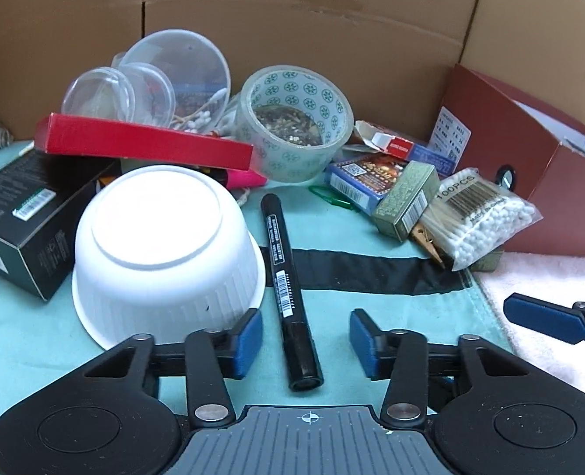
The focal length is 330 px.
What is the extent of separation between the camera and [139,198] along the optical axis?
0.144 m

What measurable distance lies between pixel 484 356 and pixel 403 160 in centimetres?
24.1

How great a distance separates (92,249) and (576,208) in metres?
0.336

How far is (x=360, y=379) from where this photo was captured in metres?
0.150

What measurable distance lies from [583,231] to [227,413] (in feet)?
1.096

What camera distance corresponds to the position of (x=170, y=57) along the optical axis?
20.5 cm

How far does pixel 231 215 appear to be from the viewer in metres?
0.156

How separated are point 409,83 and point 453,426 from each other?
13.58 inches

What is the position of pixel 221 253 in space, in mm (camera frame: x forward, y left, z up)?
(142, 31, -7)

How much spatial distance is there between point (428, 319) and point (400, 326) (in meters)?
0.021

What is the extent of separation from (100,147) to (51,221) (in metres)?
0.053

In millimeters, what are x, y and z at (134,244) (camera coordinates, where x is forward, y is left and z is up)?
(128, 67, -3)

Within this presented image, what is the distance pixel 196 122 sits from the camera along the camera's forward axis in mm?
239

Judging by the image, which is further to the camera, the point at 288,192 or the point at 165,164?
the point at 288,192

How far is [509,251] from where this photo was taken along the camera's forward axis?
23.5 cm

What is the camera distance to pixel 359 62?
294 millimetres

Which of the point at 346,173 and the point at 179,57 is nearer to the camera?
the point at 179,57

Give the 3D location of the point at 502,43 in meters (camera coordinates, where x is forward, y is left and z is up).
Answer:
(0.267, -0.237, 0.225)

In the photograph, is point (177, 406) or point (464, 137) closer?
point (177, 406)

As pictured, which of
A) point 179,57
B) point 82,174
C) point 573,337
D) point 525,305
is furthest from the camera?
point 179,57

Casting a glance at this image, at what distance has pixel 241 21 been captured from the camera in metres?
0.257

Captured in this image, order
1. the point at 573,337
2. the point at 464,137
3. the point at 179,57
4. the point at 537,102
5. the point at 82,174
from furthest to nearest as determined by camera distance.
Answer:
the point at 537,102 → the point at 464,137 → the point at 179,57 → the point at 82,174 → the point at 573,337

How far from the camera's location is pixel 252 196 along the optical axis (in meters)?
0.254
